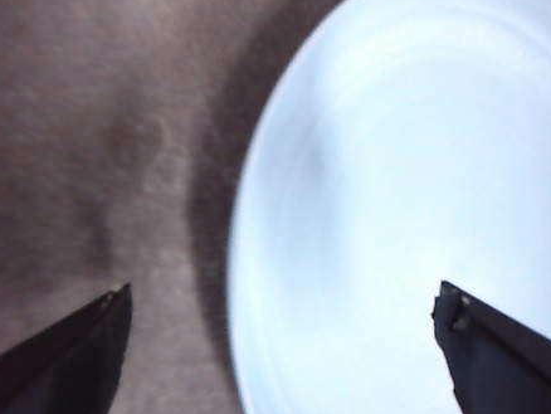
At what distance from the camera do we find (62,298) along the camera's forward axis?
0.499ft

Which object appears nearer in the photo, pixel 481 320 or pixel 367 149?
pixel 481 320

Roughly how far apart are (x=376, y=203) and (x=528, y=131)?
0.257 ft

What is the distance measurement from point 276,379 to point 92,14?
0.377 feet

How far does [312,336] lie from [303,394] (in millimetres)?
17

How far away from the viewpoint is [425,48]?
0.658 ft

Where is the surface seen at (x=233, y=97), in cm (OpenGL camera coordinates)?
(-1.3, 3.4, -17.6)

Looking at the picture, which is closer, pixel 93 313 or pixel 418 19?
pixel 93 313

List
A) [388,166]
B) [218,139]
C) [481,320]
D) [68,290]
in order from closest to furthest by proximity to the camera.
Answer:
1. [481,320]
2. [68,290]
3. [218,139]
4. [388,166]

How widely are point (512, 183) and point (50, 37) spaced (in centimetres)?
17.0

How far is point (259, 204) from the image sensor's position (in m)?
0.16

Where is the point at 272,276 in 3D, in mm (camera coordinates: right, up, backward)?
(-1, -21, -171)

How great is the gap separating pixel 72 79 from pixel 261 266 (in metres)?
0.07

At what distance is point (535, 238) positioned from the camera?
224mm

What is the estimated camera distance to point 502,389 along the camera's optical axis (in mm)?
101

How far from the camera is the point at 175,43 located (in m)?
0.17

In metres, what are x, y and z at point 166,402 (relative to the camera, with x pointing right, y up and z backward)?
(-0.030, -0.055, -0.163)

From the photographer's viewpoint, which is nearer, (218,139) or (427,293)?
(218,139)

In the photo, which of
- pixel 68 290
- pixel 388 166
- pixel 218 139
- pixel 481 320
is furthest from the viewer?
pixel 388 166

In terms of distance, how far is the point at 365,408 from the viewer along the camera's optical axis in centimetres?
18.6

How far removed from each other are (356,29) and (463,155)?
67mm

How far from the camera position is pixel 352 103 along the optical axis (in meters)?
0.19

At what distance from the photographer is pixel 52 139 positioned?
153mm
